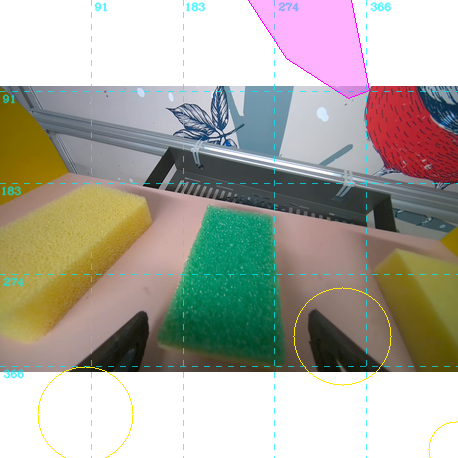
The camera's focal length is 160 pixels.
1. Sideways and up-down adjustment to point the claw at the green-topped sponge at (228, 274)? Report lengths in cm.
0.1 centimetres right, then 1.0 centimetres up
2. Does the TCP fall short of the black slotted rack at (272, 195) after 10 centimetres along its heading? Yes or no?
yes
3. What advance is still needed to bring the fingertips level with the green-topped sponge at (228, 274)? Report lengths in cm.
2.3 centimetres
